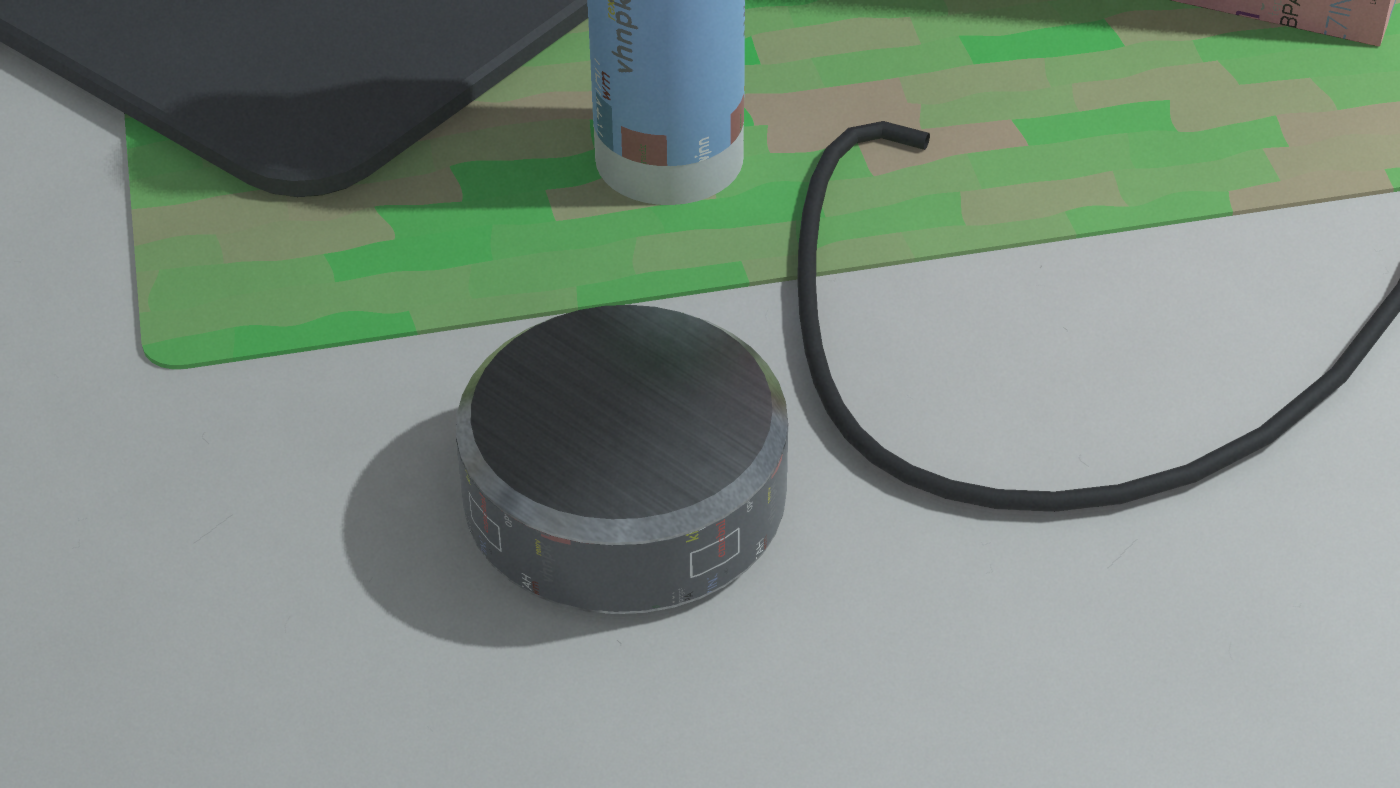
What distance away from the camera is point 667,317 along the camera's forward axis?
0.67 metres

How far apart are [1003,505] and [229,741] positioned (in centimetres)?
20.6

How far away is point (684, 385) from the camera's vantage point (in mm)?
651

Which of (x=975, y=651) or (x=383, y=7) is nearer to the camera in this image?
(x=975, y=651)

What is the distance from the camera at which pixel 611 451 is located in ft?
2.08

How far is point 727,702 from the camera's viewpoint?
2.042 feet

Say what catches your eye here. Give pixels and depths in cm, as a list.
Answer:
- can [623,458]: 63.3 cm

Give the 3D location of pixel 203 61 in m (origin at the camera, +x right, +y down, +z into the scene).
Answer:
(-0.154, -0.103, 0.787)

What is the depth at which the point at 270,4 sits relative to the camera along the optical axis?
808mm

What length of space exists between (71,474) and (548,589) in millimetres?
139

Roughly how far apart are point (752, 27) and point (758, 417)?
21.1 cm

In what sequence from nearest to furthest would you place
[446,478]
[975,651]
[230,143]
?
[975,651], [446,478], [230,143]

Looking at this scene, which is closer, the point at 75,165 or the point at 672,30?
the point at 672,30

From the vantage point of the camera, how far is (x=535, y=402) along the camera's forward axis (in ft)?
2.12

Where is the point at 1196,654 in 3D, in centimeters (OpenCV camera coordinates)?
(12.4, 6.5, 63.2)

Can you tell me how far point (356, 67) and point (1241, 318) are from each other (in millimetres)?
280

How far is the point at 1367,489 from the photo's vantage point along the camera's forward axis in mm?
671

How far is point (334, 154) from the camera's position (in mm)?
755
